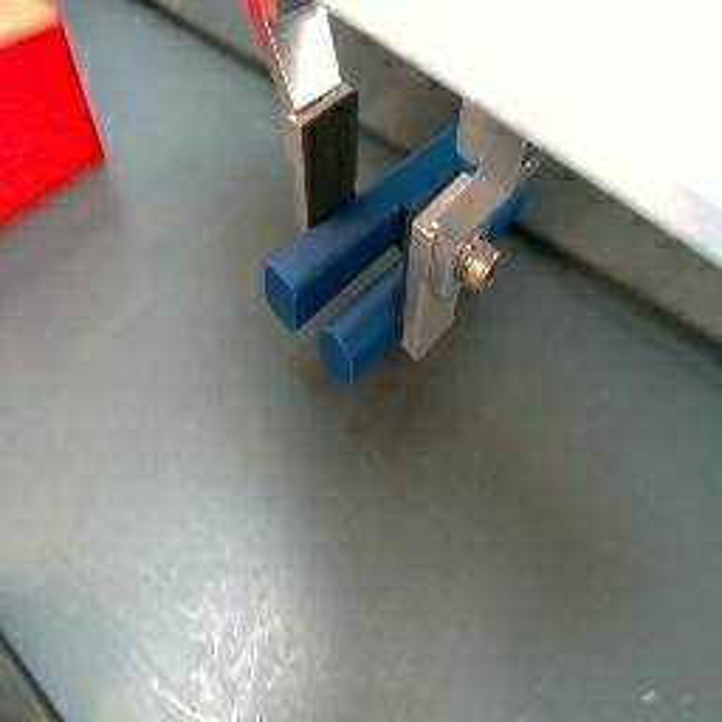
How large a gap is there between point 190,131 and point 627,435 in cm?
22.5

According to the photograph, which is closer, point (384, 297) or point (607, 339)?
point (384, 297)

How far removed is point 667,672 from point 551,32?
0.437 ft

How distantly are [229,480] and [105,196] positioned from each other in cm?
12.8

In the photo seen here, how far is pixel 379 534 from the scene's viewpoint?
0.137m

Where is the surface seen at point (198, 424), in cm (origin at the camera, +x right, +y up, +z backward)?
(-5.2, -1.6, -15.0)

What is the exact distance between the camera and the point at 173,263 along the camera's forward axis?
18.4 centimetres

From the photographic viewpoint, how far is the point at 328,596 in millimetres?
127

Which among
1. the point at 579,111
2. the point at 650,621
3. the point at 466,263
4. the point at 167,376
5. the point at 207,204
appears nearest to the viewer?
the point at 579,111

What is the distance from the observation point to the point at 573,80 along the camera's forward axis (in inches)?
2.45

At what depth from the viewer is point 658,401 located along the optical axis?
6.58 inches

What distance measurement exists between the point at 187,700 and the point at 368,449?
7.5 cm

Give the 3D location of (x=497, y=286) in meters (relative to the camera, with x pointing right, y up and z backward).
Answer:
(0.063, 0.024, -0.190)

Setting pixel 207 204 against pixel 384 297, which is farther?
pixel 207 204

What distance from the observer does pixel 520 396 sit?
0.164 metres

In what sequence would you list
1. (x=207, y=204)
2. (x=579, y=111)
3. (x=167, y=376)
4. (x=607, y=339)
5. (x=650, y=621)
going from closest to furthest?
(x=579, y=111)
(x=650, y=621)
(x=167, y=376)
(x=607, y=339)
(x=207, y=204)

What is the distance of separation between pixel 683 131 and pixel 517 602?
10.6 cm

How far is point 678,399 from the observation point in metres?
0.168

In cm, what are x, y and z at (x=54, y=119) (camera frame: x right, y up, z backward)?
(-12.8, 7.8, -18.8)

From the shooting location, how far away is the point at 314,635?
4.81 inches

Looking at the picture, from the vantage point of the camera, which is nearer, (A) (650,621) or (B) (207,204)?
(A) (650,621)

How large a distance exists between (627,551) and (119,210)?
223 millimetres

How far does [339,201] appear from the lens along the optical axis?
147 mm
